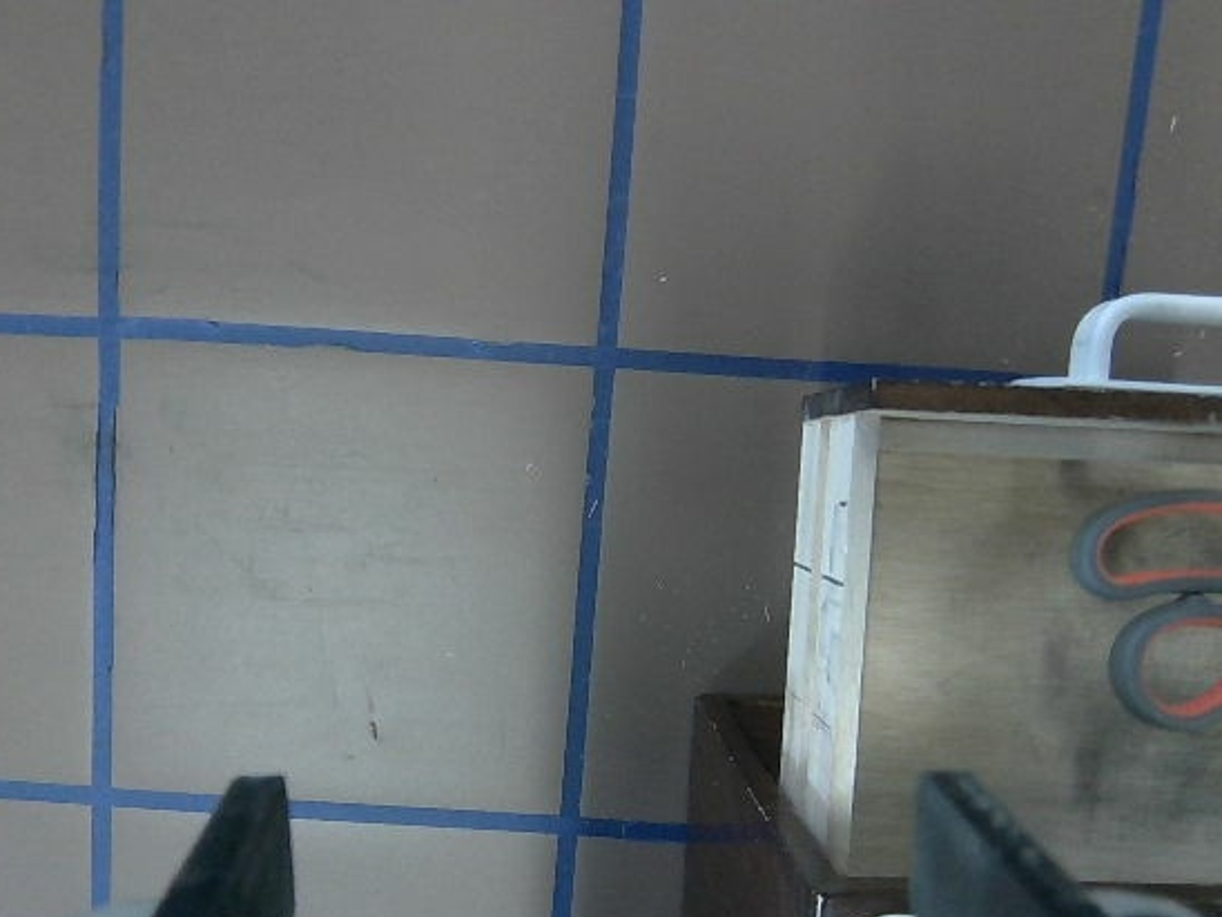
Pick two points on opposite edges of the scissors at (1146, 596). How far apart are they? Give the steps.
Actual size ≈ 8.6 cm
Edges: (1146, 496), (1146, 721)
Size in the image = 721 - 496 = 225 px
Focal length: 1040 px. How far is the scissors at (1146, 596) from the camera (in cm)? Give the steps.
Depth = focal length × actual size / size in the image = 1040 × 8.6 / 225 = 39.8 cm
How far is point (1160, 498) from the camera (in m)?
0.390
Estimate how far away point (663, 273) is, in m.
0.499
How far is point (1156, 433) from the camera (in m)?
0.343
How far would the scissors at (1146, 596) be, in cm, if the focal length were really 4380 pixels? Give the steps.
Depth = focal length × actual size / size in the image = 4380 × 8.6 / 225 = 167.4 cm
